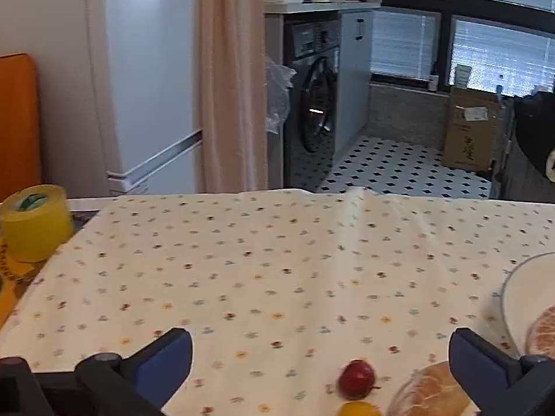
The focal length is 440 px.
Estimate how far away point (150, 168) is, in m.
0.973
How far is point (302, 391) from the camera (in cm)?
26.7
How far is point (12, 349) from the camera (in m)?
0.258
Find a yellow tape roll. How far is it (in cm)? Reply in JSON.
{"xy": [35, 223], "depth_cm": 35.9}
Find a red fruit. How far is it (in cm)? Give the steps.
Location: (357, 379)
Endpoints: (344, 397), (368, 364)
Size in pixels = √((368 − 344)² + (397 − 364)²) = 41 px
Physical size ≈ 2.6 cm
Distance from the camera = focal length × physical size / size in pixels = 440 × 2.6 / 41 = 27.9 cm
